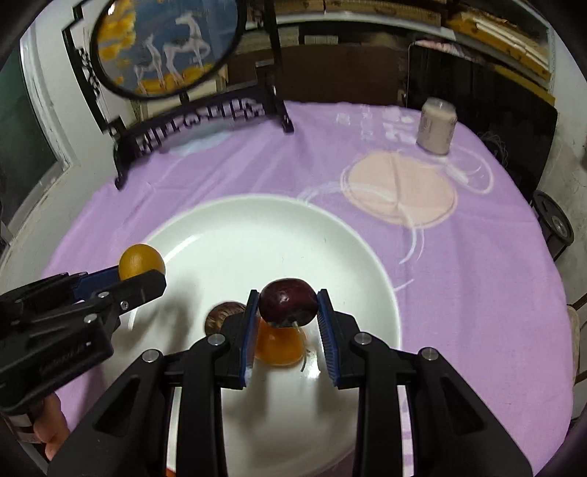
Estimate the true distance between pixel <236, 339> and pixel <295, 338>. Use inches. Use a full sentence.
The vector from pixel <236, 339> to pixel <295, 338> has a length of 2.6in.

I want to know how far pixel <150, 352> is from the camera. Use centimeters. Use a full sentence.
Looking through the camera, pixel <150, 352> is about 6.5cm away.

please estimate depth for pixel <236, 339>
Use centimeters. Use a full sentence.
Measured from the camera, pixel <236, 339> is 8.1cm away.

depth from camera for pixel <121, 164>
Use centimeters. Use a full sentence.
The camera sees pixel <121, 164> at a depth of 36.2cm.

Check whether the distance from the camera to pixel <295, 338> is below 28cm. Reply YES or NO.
YES

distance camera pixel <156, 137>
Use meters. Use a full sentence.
Pixel <156, 137> has a depth from the camera of 0.386m.

